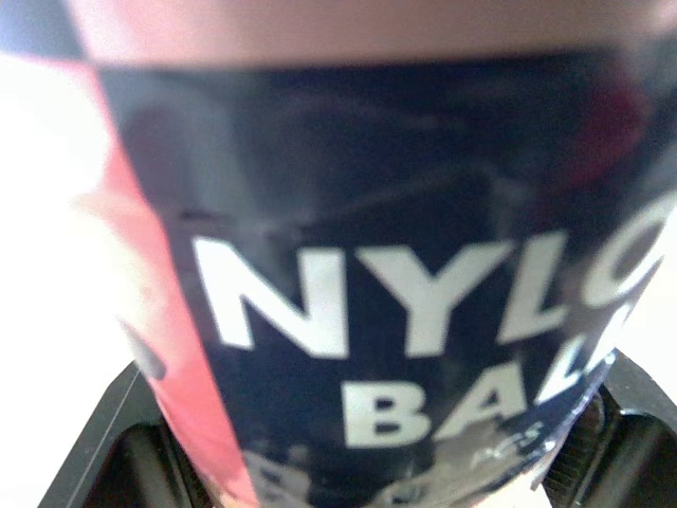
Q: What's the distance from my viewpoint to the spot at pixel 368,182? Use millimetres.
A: around 38 millimetres
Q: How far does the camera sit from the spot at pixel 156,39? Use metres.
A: around 0.034 metres
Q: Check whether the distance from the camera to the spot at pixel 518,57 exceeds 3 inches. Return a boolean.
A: false
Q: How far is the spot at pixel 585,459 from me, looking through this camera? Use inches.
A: around 2.5 inches
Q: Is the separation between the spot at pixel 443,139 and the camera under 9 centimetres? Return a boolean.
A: true
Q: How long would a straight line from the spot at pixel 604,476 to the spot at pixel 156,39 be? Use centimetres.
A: around 8.0 centimetres
